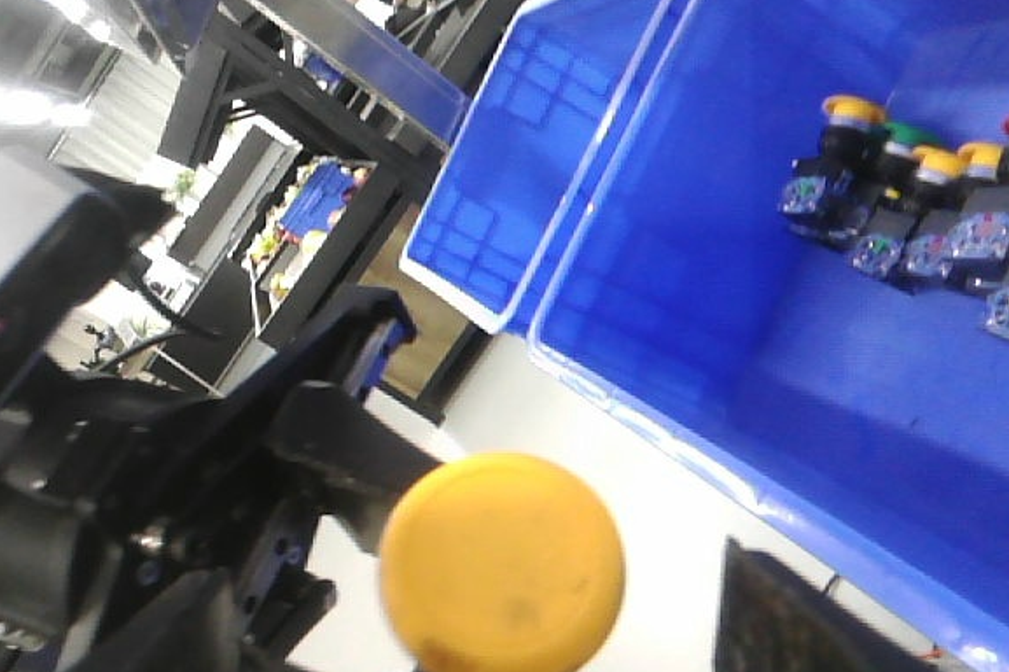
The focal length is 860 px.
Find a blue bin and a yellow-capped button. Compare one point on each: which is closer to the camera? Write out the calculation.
Blue bin: at (852, 406), depth ~ 52.0 cm
Yellow-capped button: at (502, 557), depth ~ 13.2 cm
Comparison: 13.2 < 52.0
Closer to the camera: yellow-capped button
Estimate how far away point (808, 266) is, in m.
0.598
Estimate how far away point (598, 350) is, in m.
0.588
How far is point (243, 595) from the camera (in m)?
0.199
